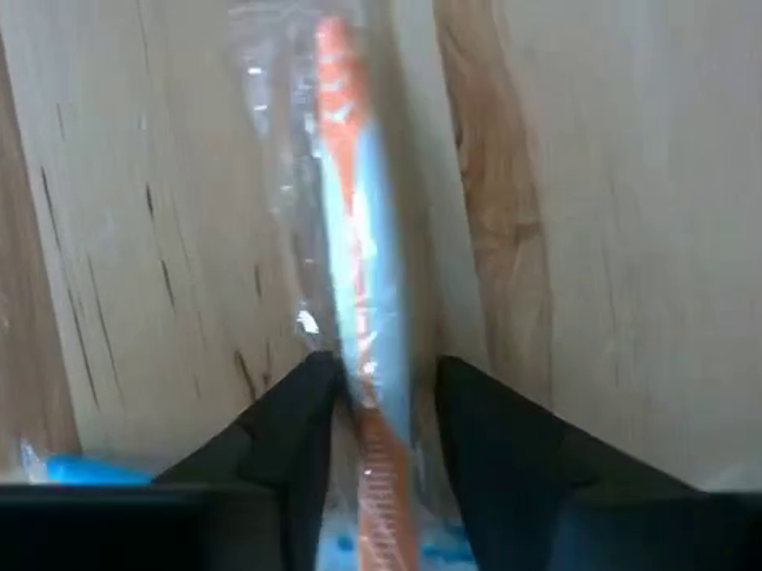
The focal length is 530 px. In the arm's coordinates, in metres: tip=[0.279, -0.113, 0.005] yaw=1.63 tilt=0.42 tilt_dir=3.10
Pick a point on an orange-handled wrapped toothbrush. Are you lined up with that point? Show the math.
Orange-handled wrapped toothbrush: pixel (348, 277)
Going straight down, the gripper lands at: (383, 387)
Gap right in the image ≈ -0.009 m
Gap up in the image ≈ 0.022 m
Image right, in the arm's axes = (cos(yaw), sin(yaw)) = (cos(1.63), sin(1.63)) = (-0.059, 0.998)
Image up, in the arm's axes = (-sin(yaw), cos(yaw)) = (-0.998, -0.059)
Move = gap right × image right + gap up × image up = -0.009 × (-0.059, 0.998) + 0.022 × (-0.998, -0.059) = (-0.021, -0.010) m
New position = tip + move = (0.279, -0.113) + (-0.021, -0.010) = (0.258, -0.123) m
Length of the move = √((-0.021)² + (-0.010)²) = 0.023 m
Lined up (within 0.02 m)? 0.023 ≥ 0.02, so no
